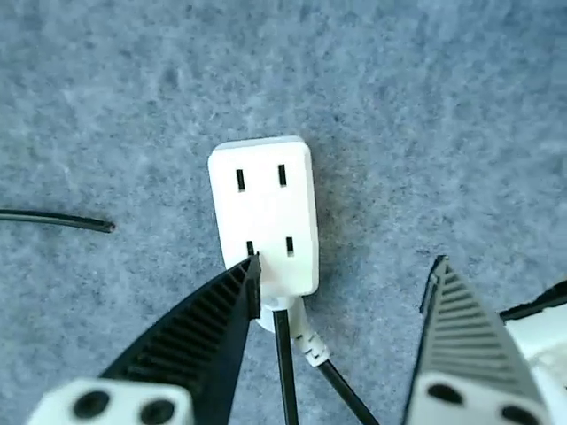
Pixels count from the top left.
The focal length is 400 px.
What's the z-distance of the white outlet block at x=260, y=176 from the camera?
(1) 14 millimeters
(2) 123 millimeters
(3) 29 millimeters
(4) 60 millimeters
(2)

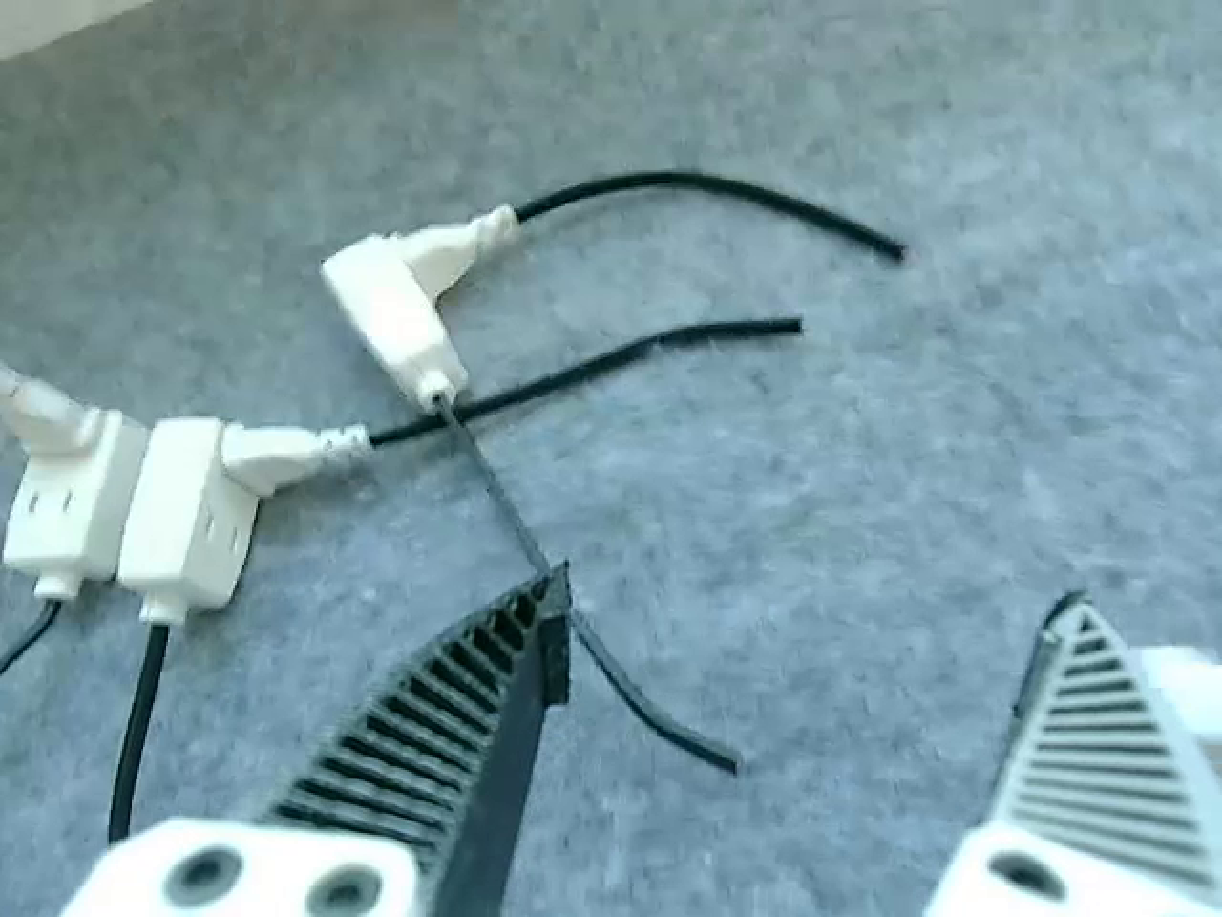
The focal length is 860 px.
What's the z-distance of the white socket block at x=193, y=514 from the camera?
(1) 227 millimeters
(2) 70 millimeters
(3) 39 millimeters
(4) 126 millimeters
(1)

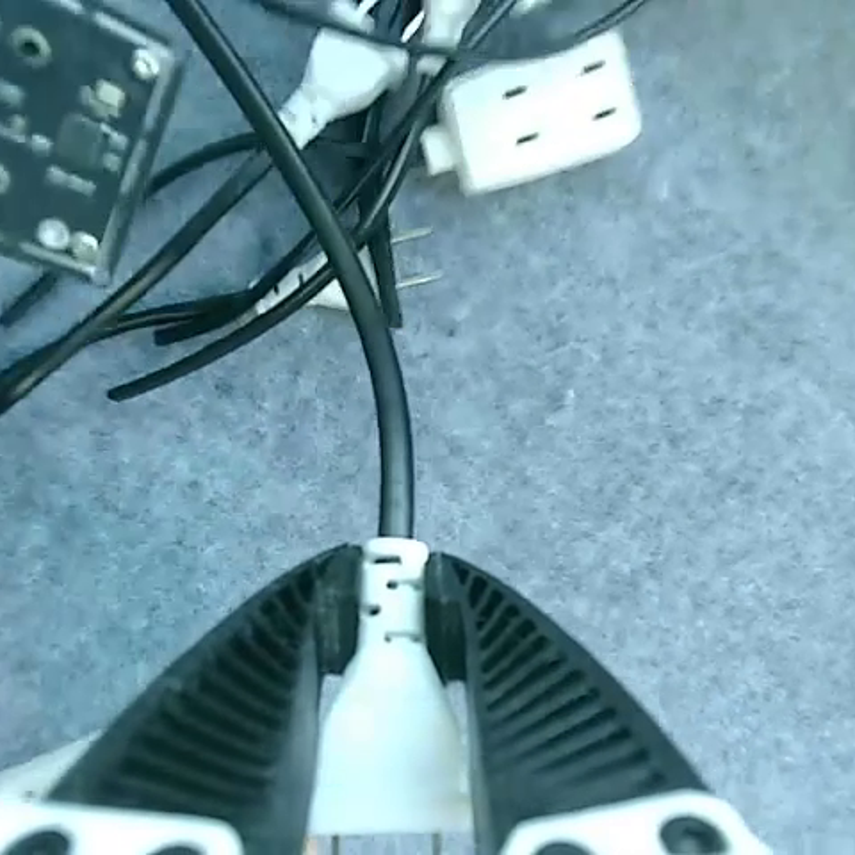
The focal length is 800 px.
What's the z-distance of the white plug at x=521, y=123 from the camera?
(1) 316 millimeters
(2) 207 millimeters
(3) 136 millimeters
(2)

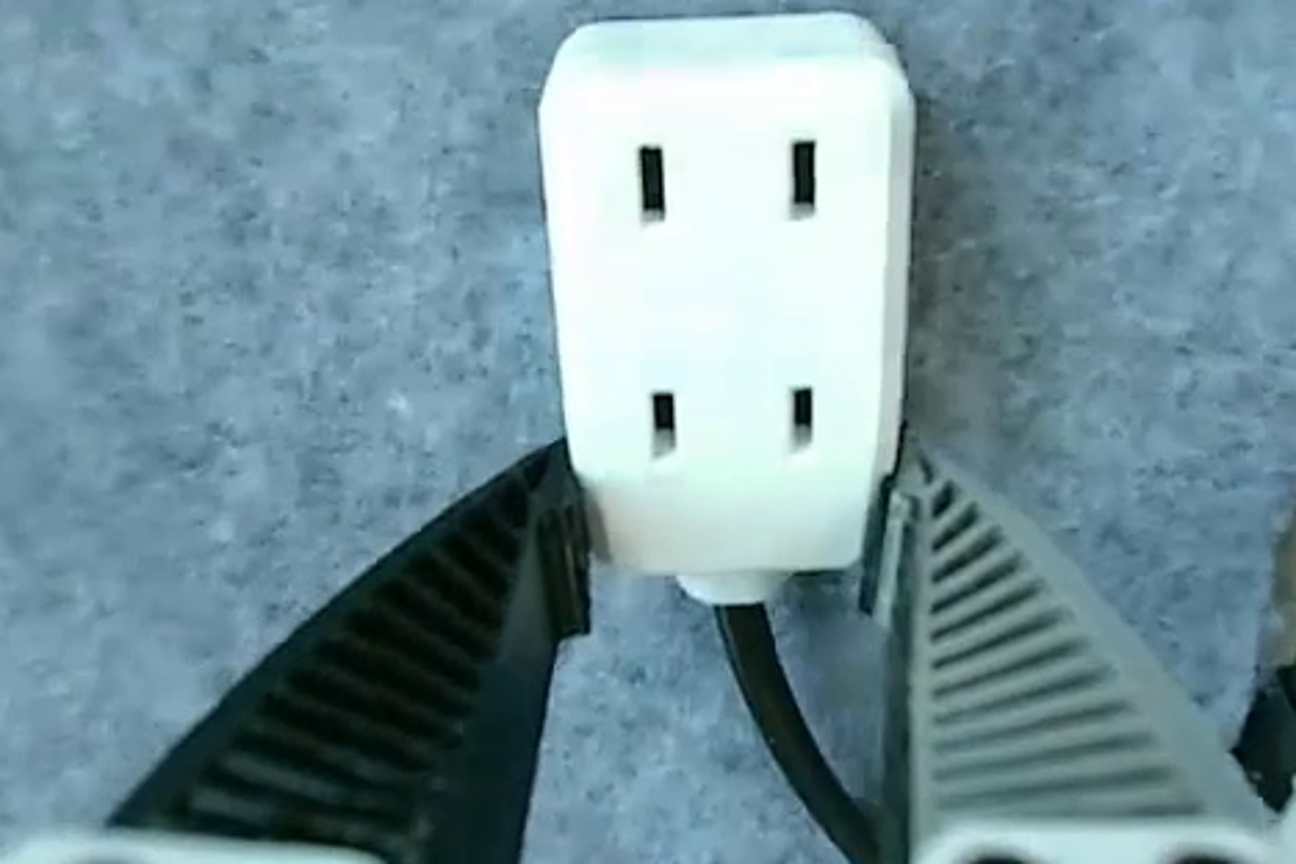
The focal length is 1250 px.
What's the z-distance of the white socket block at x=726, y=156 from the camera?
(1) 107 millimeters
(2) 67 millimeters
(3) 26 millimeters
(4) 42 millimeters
(1)

